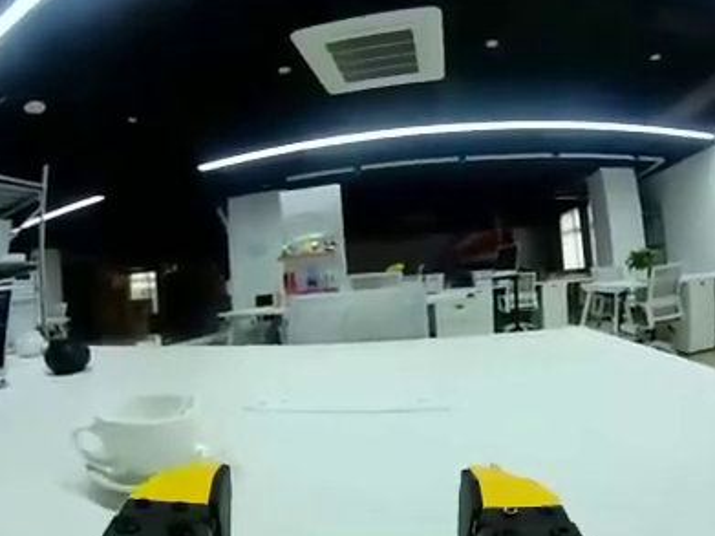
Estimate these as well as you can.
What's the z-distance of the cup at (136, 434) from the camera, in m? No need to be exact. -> The cup at (136, 434) lies at roughly 0.25 m from the camera.
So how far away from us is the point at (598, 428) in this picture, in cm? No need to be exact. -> From the viewpoint of this photo, the point at (598, 428) is 33 cm away.
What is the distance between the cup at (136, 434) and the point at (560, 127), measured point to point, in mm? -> The vector from the cup at (136, 434) to the point at (560, 127) has a length of 4498 mm.
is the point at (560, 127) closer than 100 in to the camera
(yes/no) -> No.
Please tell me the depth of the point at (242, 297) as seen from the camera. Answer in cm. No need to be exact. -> From where the picture was taken, the point at (242, 297) is about 551 cm away.
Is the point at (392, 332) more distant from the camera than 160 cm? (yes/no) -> No.
